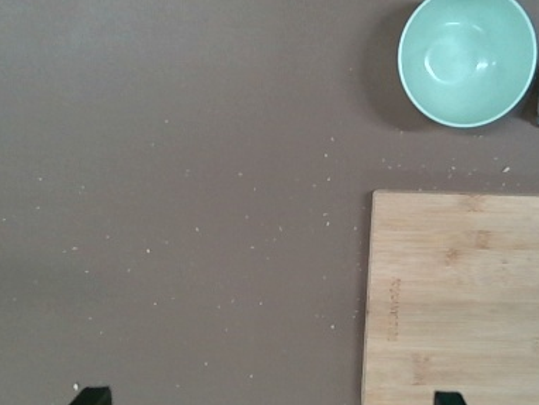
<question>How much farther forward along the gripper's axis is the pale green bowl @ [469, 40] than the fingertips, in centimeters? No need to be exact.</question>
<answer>35 cm.</answer>
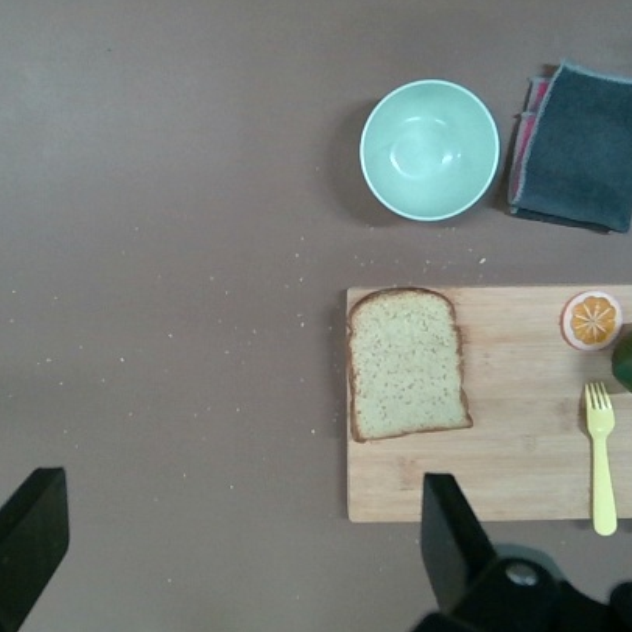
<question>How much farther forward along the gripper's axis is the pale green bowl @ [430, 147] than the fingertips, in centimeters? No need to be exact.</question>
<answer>40 cm.</answer>
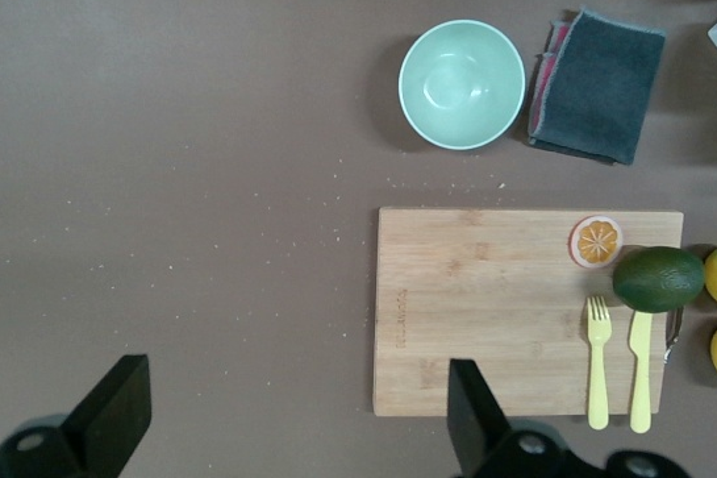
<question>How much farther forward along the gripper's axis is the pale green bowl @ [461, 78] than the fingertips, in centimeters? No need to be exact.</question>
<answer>36 cm.</answer>
